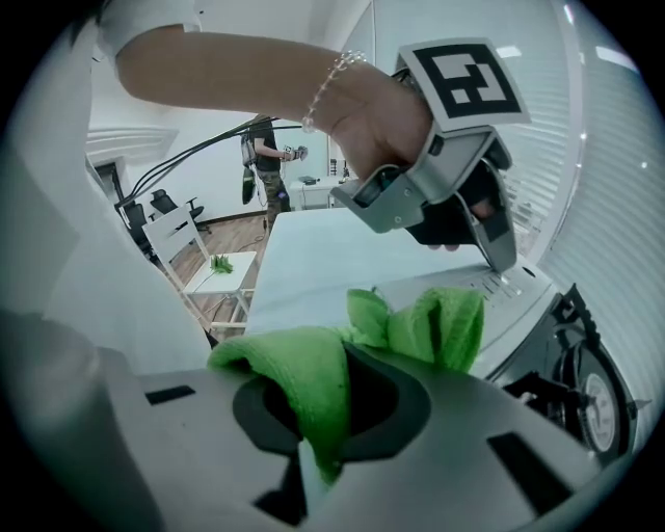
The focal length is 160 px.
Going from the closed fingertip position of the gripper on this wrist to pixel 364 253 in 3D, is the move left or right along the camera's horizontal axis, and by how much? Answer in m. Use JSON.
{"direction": "right", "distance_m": 0.064}

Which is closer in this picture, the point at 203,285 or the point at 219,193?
the point at 203,285

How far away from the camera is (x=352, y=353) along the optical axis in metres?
0.086

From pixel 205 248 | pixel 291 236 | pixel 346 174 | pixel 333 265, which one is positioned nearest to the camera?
pixel 333 265

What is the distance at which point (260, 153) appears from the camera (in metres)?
1.336

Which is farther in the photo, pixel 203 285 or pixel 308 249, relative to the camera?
pixel 203 285

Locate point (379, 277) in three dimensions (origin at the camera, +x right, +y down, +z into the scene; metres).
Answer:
(0.071, 0.017, 0.243)

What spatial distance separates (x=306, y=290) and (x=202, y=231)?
12.334ft

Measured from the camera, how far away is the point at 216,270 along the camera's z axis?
838 mm

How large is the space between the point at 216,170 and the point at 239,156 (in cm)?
55.7

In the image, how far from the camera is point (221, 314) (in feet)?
3.595

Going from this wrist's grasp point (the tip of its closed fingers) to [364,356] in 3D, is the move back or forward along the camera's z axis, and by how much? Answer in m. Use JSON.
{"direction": "back", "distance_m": 0.025}

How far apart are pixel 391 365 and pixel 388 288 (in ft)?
0.191

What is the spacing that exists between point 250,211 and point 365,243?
11.145ft

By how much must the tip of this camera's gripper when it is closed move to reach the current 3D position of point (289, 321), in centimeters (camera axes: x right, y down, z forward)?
(-4.8, 1.3, 7.3)

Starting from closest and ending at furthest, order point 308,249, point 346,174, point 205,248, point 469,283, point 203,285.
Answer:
point 469,283 < point 308,249 < point 203,285 < point 205,248 < point 346,174

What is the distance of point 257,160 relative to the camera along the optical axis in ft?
4.595

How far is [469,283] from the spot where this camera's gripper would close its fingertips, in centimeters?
12.5

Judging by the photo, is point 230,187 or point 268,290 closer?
point 268,290

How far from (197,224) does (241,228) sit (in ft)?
4.545

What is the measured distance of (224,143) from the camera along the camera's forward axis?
83.25 inches

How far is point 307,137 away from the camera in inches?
89.62

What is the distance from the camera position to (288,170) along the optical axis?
2.552 metres

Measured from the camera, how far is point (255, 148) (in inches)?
51.35

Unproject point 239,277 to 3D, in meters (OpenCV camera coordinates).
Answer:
(-0.548, 0.062, 0.816)

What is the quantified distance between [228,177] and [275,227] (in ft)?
10.709

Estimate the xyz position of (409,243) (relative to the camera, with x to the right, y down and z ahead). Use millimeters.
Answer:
(172, -54, 339)
